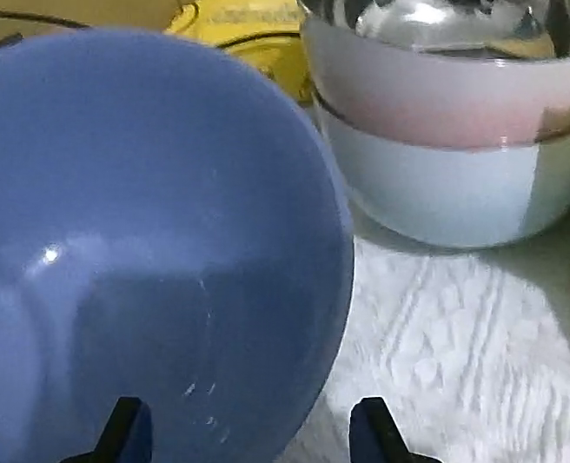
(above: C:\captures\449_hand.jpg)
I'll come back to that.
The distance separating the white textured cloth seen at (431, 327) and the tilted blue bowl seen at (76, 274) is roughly 5.3 inches.
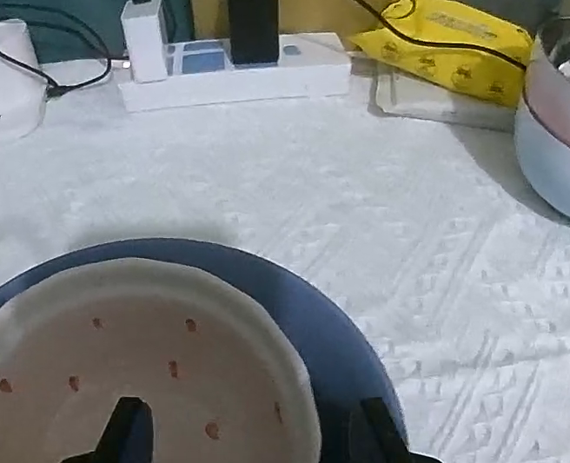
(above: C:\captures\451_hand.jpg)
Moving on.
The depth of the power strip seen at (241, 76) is 15.9 inches.
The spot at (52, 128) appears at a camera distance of 15.7 inches.
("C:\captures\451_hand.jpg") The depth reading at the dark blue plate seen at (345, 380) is 6.1 inches.
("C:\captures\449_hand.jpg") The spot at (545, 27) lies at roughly 6.9 inches from the camera.
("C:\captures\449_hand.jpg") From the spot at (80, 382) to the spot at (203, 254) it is 2.5 inches.
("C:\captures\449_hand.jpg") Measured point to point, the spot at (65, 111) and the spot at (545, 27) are 7.0 inches apart.
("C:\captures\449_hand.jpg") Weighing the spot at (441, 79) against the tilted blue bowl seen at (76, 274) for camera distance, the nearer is the spot at (441, 79).
